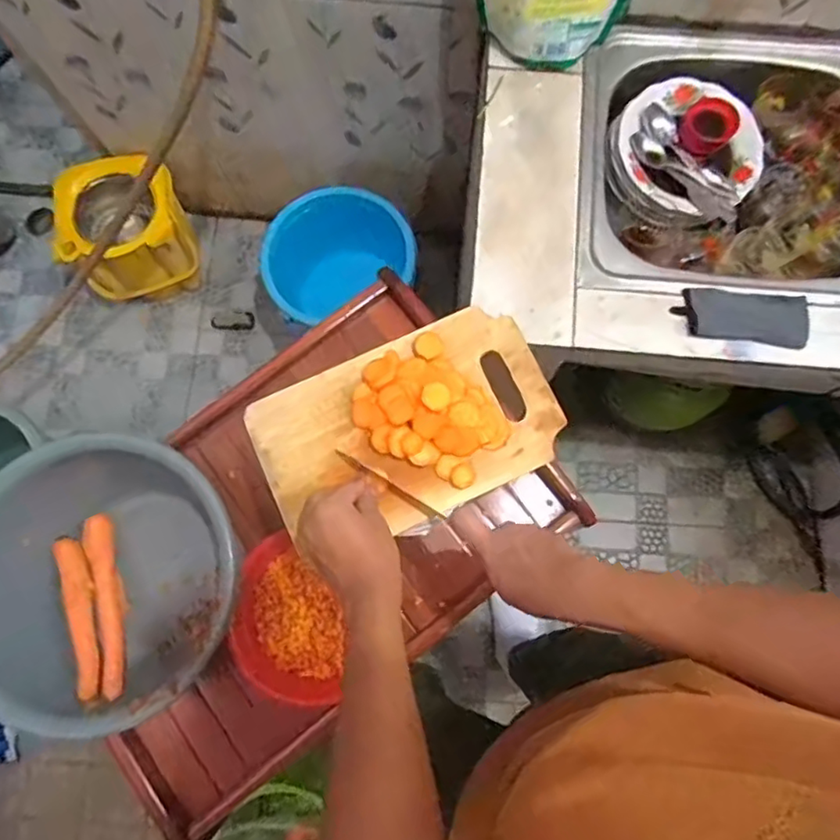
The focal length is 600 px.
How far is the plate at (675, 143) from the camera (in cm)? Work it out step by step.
Edges: (605, 150), (764, 150)
True size: about 22.4 cm
Apparent size = 764 - 605 = 159 px
Distance from the camera = focal length * true size / apparent size = 600 * 22.4 / 159 = 84.5 cm
